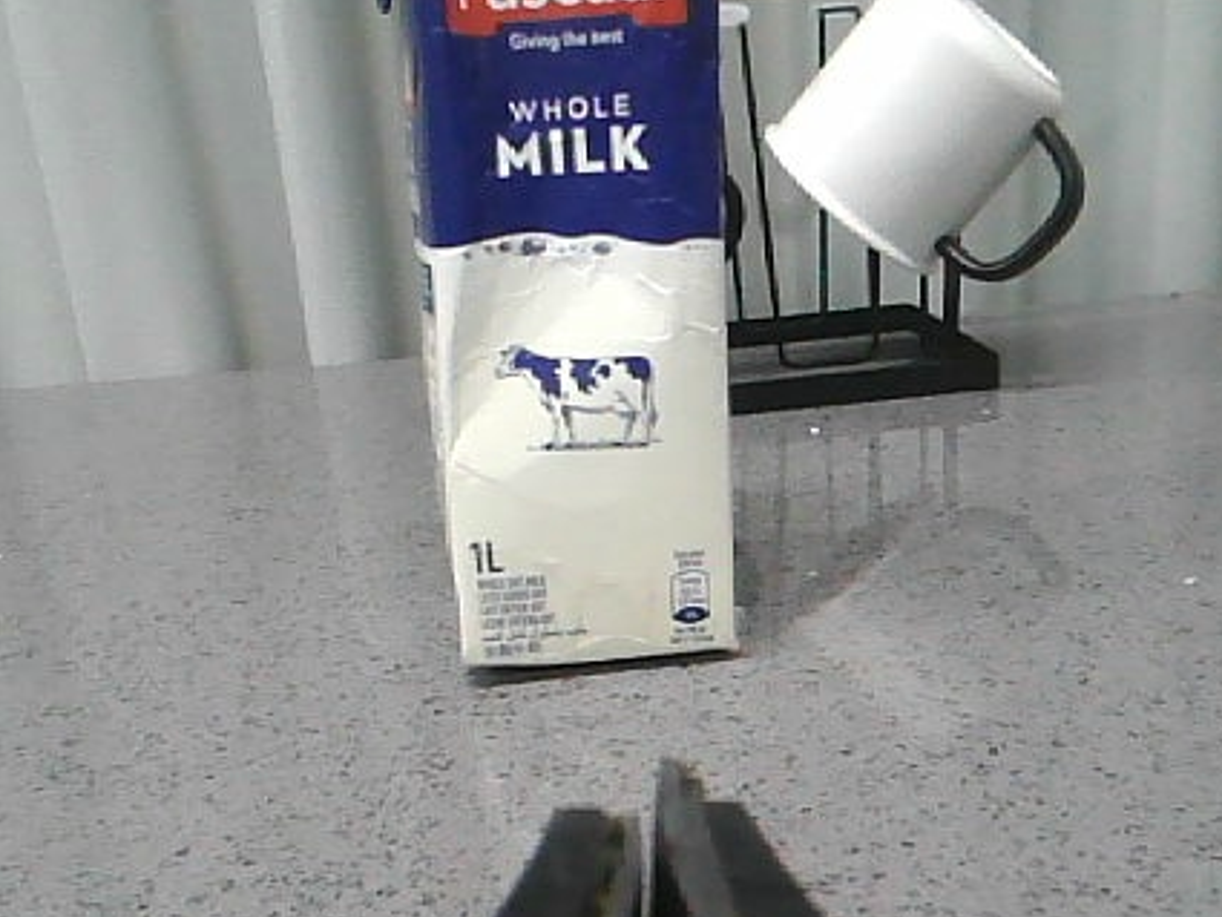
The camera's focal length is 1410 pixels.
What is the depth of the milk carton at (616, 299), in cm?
34.0
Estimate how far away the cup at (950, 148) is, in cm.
55.3
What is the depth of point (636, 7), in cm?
31.7
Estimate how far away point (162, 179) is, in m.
0.724
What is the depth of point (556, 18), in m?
0.318
